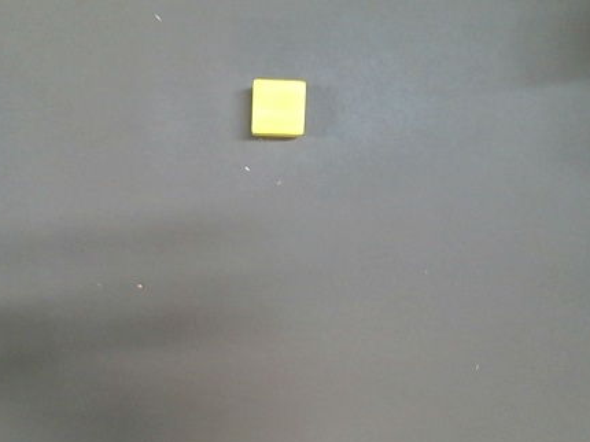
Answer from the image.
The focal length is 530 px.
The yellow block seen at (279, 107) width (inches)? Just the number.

2.0

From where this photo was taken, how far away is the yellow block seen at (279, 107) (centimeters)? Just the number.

50.0

